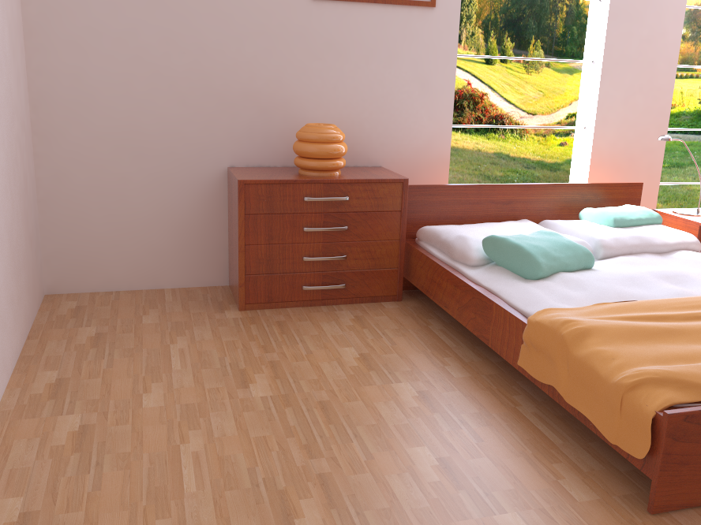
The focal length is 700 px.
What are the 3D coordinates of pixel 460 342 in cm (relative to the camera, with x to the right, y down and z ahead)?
(47, 34, 300)

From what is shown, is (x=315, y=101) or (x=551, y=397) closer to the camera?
(x=551, y=397)

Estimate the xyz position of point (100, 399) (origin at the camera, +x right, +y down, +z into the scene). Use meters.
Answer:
(-0.85, 0.46, 2.39)

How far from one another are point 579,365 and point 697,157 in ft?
16.0

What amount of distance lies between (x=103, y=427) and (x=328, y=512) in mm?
827

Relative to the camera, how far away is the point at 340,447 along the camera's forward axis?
2.14m

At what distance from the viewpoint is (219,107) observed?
3.42 metres

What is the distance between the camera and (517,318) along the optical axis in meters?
2.49

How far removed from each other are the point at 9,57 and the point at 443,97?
2.07m

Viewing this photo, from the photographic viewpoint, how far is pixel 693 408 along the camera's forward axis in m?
1.80

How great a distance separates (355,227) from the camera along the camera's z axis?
3.34 meters

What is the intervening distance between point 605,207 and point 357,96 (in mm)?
1431

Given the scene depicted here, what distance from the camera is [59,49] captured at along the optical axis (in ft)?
10.4

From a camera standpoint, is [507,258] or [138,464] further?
[507,258]

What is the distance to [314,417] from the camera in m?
2.31

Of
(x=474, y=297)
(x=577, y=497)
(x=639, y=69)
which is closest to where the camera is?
(x=577, y=497)

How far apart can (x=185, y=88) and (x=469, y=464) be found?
2234mm

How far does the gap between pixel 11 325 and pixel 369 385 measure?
4.37 ft

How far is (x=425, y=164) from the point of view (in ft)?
12.4

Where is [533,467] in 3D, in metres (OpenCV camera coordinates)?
(0.54, 0.60, 2.06)

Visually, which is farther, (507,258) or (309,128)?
(309,128)

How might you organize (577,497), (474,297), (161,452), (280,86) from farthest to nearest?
(280,86), (474,297), (161,452), (577,497)

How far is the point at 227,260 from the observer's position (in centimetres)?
363
